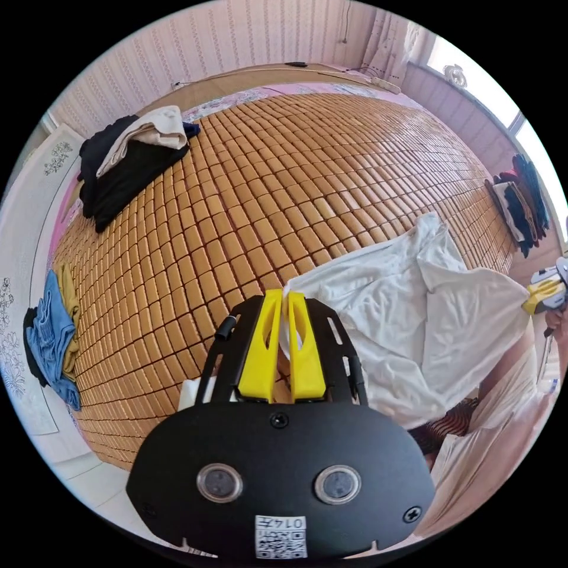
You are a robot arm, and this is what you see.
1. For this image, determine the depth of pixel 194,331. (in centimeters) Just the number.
18.9
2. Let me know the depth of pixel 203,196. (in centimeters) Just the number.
22.5
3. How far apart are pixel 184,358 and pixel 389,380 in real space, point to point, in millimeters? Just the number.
270
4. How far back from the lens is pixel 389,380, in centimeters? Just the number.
17.9
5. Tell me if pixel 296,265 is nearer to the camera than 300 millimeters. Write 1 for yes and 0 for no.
1
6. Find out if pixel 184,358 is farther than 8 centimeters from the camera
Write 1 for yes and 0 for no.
1
